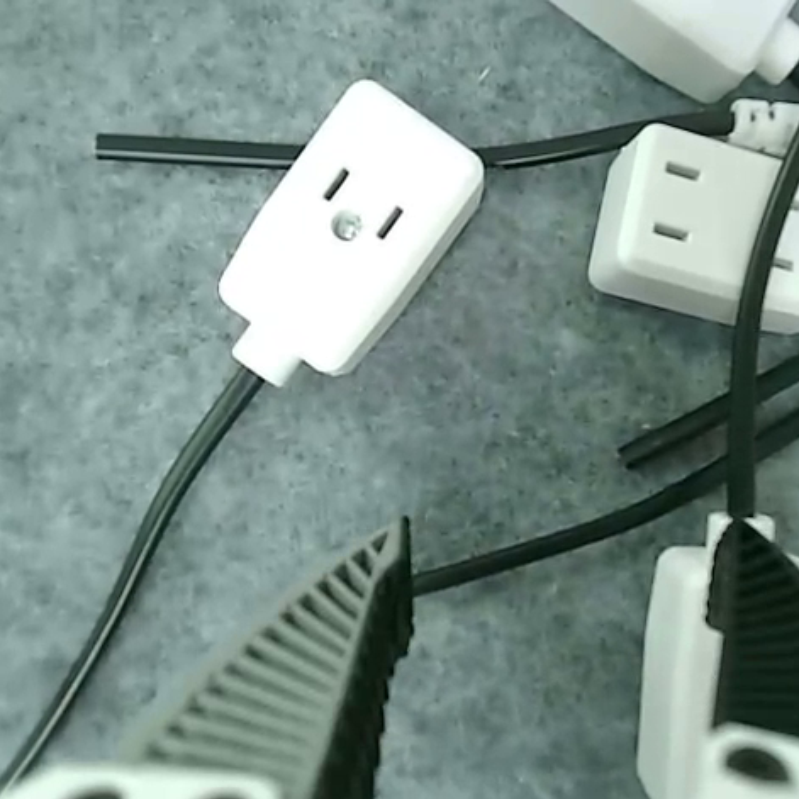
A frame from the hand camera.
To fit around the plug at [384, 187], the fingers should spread 0.026 metres.
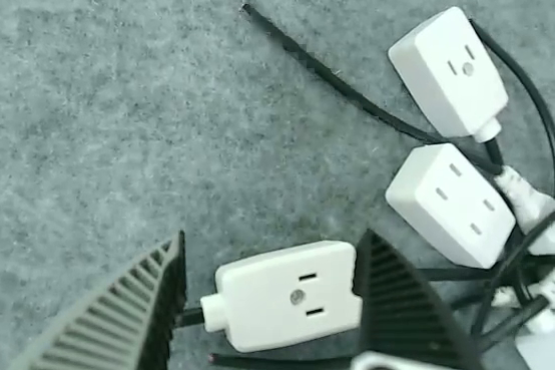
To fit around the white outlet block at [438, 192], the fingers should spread 0.028 metres.
